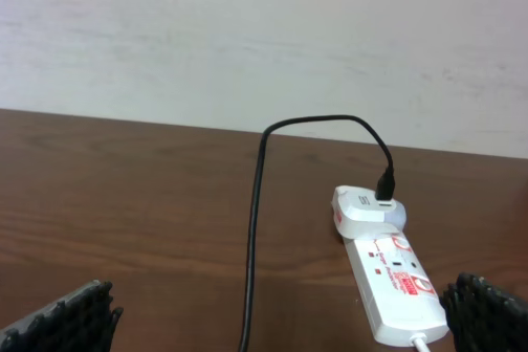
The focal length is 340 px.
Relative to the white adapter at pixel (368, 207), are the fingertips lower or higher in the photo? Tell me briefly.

In the photo, the fingertips appear lower than the white adapter at pixel (368, 207).

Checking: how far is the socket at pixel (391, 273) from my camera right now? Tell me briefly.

Approximately 12.1 in.

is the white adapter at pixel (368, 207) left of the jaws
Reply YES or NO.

NO

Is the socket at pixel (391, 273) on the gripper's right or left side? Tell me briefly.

Right, no doubt.

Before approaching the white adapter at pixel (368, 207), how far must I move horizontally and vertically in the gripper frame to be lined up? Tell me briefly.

The gripper should go 3.7 in right and 3.5 in down.

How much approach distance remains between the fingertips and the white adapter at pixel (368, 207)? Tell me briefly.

Estimated 9.0 in.

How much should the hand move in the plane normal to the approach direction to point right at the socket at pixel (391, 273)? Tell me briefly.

Go 4.2 in right and 5.0 in down.

